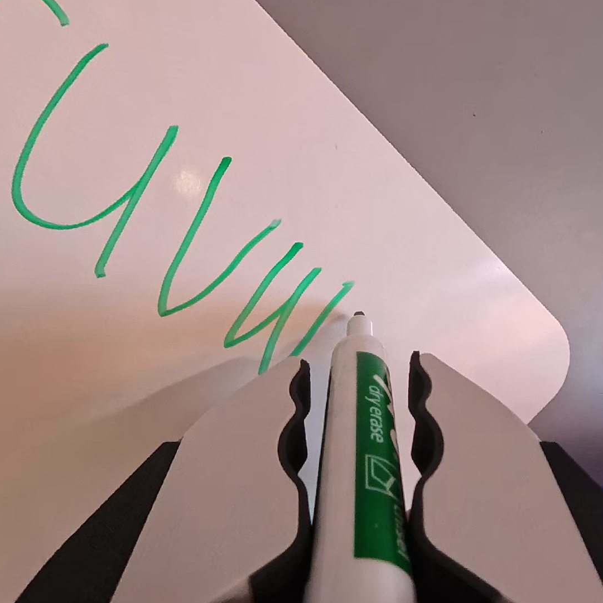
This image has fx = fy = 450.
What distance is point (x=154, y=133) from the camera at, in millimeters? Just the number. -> 169
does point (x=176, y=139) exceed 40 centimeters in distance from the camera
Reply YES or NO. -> NO
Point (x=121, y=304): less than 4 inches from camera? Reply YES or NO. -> NO
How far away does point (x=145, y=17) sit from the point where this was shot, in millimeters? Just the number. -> 169
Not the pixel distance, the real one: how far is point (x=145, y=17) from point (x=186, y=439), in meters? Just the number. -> 0.138
